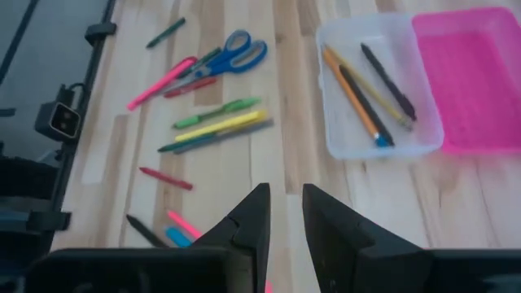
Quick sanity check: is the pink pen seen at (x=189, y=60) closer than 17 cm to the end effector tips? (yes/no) No
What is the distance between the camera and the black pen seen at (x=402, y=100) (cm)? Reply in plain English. Somewhere near 35.1 cm.
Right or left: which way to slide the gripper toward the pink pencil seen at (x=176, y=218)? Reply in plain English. Left, as far as I can tell.
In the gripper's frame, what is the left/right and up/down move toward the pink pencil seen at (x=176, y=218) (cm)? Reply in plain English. You'd move 12.0 cm left and 14.9 cm down.
